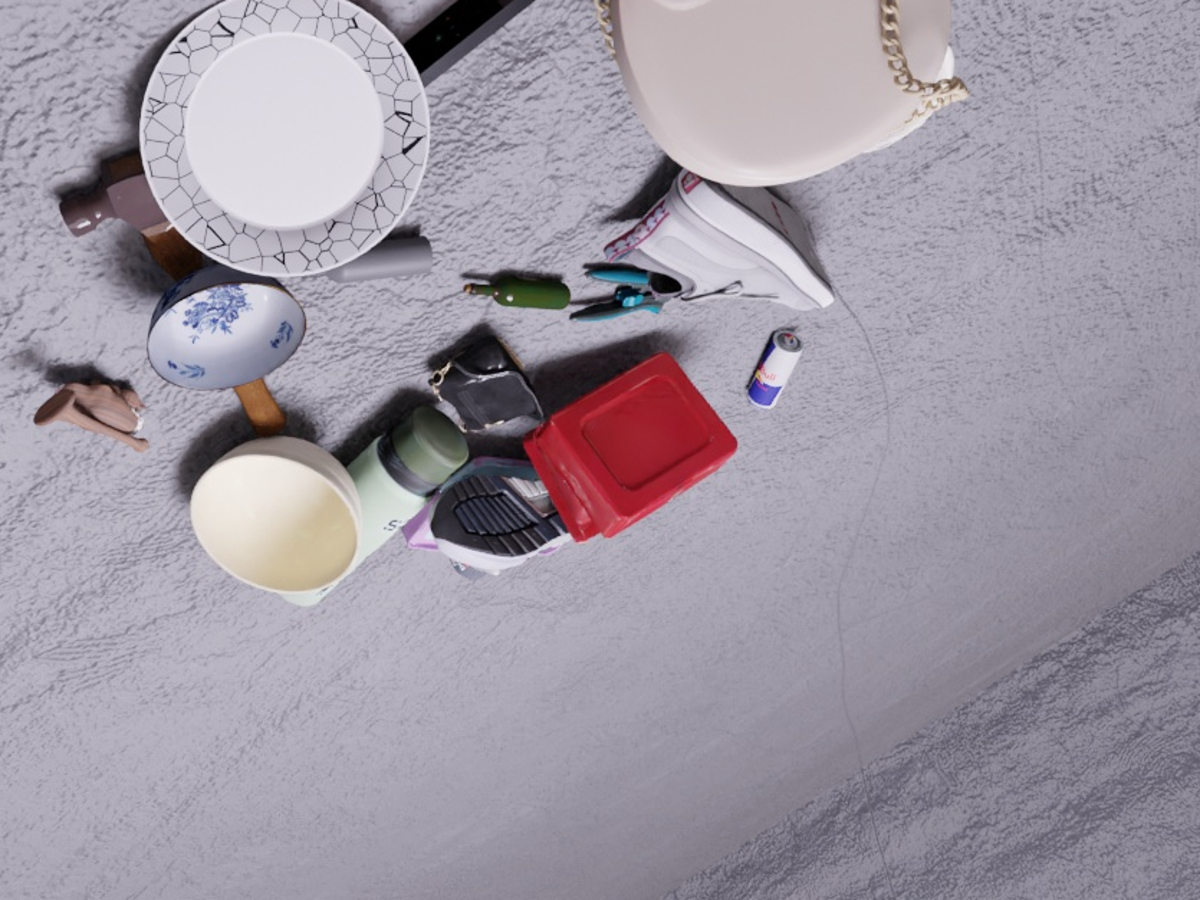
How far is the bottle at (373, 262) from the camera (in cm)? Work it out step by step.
Edge pixels: (328, 272), (433, 256)
Actual size: about 8.2 cm
Size in the image = sqrt((433 - 328)^2 + (272 - 256)^2) = 106 px
Focal length: about 1320 px
Distance = focal length * actual size / size in the image = 1320 * 8.2 / 106 = 102.1 cm
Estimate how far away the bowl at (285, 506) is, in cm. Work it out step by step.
Edge pixels: (189, 513), (359, 513)
Actual size: about 14.9 cm
Size in the image = 359 - 189 = 170 px
Distance = focal length * actual size / size in the image = 1320 * 14.9 / 170 = 115.7 cm
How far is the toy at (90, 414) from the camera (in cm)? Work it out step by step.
Edge pixels: (34, 414), (148, 444)
Actual size: about 9.0 cm
Size in the image = sqrt((148 - 34)^2 + (444 - 414)^2) = 118 px
Distance = focal length * actual size / size in the image = 1320 * 9.0 / 118 = 100.7 cm
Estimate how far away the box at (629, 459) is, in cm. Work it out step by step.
Edge pixels: (549, 497), (705, 399)
Actual size: about 17.3 cm
Size in the image = sqrt((705 - 549)^2 + (497 - 399)^2) = 184 px
Distance = focal length * actual size / size in the image = 1320 * 17.3 / 184 = 124.1 cm
